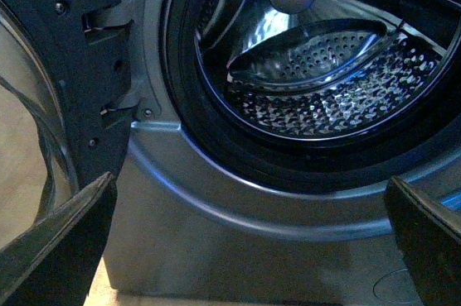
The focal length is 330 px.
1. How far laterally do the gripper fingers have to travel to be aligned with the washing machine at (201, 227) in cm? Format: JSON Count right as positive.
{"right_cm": -3.1}
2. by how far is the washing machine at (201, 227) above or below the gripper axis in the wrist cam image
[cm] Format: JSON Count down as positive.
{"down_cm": 29.9}
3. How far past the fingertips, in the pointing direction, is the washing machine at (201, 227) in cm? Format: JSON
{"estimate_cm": 25.6}
